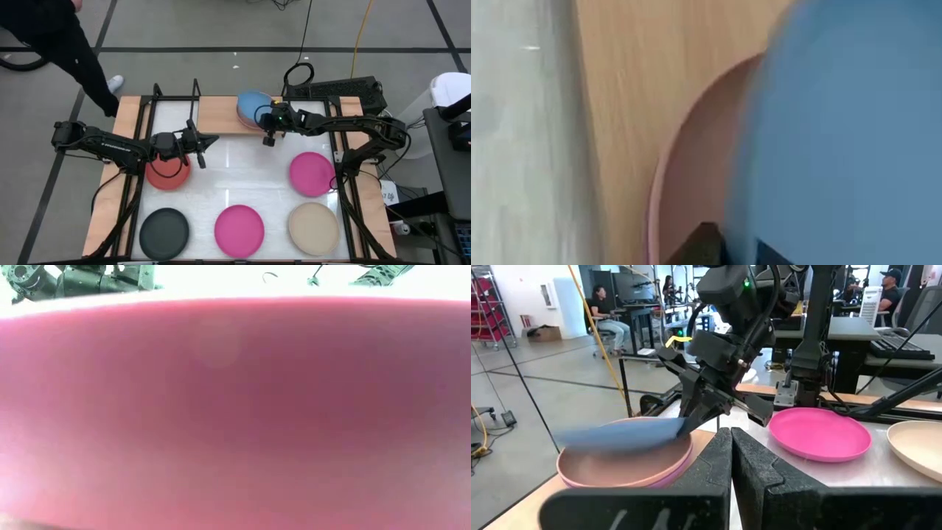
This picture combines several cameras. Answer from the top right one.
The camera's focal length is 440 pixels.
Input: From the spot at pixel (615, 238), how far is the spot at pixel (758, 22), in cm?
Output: 16.1 cm.
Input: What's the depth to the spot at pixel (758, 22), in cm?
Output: 27.1 cm.
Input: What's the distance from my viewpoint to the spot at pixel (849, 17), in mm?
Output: 148 mm.
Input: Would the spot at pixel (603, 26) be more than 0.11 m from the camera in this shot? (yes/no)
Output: Yes.
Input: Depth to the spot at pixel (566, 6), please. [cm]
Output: 28.1 cm.
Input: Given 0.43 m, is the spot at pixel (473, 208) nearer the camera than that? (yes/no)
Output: Yes.
